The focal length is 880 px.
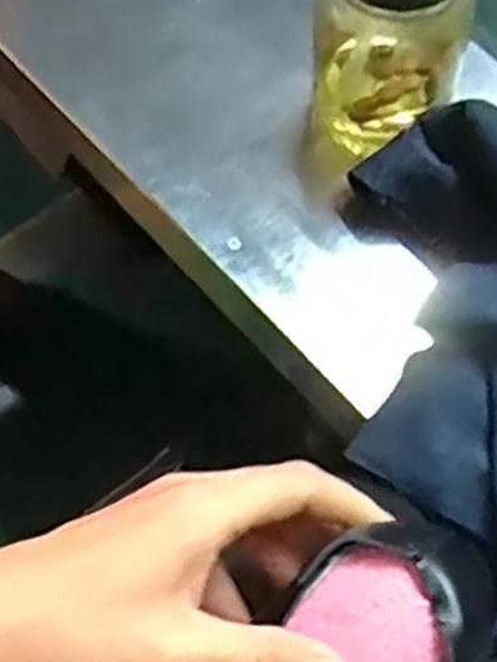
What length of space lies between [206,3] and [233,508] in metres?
0.431

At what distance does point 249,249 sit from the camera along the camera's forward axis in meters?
0.539

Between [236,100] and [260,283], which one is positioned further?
[236,100]

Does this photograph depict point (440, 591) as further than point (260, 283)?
No

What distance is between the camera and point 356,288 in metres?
0.718

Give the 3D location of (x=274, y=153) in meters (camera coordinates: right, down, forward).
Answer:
(0.018, -0.115, 0.582)

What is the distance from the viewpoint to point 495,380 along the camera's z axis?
1.435 feet

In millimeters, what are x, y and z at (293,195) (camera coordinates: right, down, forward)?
(29, -85, 564)

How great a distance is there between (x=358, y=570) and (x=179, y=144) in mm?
362

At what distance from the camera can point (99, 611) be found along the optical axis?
0.281 metres

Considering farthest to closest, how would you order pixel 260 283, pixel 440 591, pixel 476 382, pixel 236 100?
pixel 236 100
pixel 260 283
pixel 476 382
pixel 440 591

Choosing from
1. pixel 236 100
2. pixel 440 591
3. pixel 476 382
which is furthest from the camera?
pixel 236 100

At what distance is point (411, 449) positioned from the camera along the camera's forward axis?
45.5cm

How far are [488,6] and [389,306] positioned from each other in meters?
0.239

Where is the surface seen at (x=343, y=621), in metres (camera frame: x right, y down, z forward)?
(0.032, 0.099, 0.291)

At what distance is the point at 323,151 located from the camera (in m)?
0.573

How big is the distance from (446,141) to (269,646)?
12.24 inches

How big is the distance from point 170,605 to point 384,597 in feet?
0.233

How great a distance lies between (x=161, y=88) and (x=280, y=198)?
0.113 metres

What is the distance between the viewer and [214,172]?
1.888 ft

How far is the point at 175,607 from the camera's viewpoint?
0.285 metres

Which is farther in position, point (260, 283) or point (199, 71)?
point (199, 71)

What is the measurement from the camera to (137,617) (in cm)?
28.1
